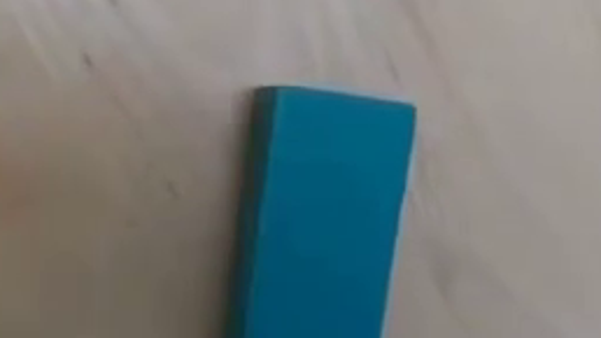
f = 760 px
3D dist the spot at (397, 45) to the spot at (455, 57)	0.011 m
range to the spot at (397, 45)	0.137 m
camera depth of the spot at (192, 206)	0.129 m
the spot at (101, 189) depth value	0.124 m
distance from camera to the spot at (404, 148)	0.122 m
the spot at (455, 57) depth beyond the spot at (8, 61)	0.020 m
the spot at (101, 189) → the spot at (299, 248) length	0.035 m
